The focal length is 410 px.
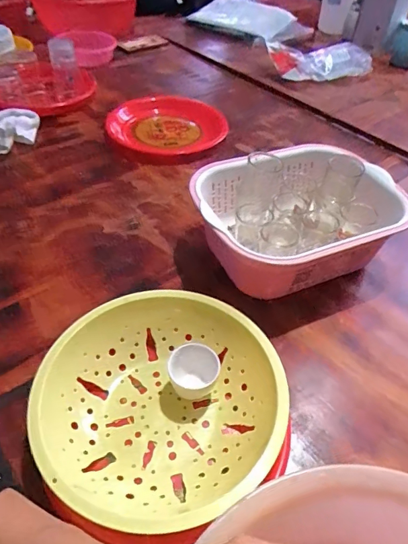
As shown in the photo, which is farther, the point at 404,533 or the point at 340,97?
the point at 340,97

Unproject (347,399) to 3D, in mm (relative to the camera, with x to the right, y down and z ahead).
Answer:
(174, 154, 501)

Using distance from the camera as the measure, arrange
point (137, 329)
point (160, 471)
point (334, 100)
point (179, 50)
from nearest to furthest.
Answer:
point (160, 471) < point (137, 329) < point (334, 100) < point (179, 50)

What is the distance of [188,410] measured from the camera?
47.8 centimetres

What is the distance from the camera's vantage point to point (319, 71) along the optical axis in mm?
1141

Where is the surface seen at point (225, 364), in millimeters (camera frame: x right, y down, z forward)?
(26, 112, 503)

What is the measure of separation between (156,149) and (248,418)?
61.7cm

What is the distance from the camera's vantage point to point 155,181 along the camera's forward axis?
80.4 cm

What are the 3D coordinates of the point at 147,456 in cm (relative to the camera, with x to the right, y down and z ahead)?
(-5.9, 19.4, 44.2)

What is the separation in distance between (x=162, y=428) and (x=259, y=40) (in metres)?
1.299

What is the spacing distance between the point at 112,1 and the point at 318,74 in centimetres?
66.9

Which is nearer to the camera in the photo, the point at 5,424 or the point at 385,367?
the point at 5,424

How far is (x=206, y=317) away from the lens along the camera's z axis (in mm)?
517

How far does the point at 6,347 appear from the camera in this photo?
53.7 centimetres

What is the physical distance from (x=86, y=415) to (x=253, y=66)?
1180 millimetres

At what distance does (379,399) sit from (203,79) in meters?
1.049

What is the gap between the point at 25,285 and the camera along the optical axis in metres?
0.607

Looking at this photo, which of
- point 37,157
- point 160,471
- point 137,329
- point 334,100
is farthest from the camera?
point 334,100

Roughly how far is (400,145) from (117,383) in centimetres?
82.6

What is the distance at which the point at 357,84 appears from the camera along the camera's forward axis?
1.166 metres

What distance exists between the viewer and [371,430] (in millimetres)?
479

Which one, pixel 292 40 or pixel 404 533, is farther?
pixel 292 40

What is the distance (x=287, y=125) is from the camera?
1002 mm
